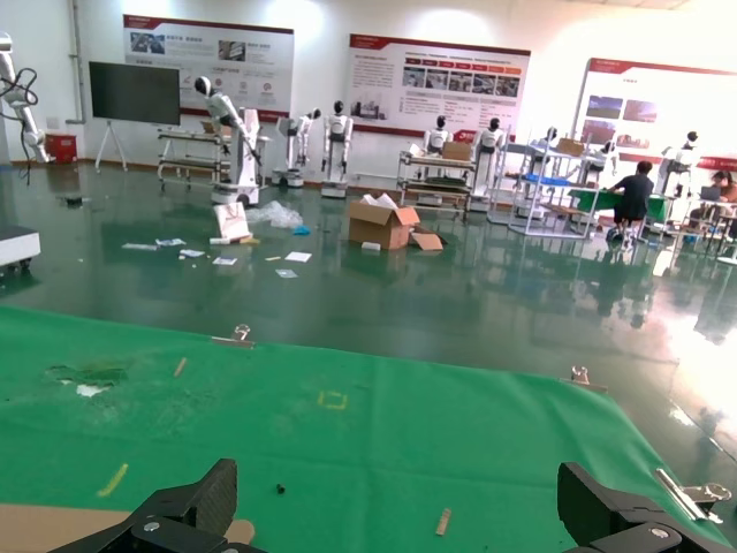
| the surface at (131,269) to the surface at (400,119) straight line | 4.94 m |
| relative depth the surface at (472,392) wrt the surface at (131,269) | -2.48 m |
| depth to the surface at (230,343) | 0.76 m |
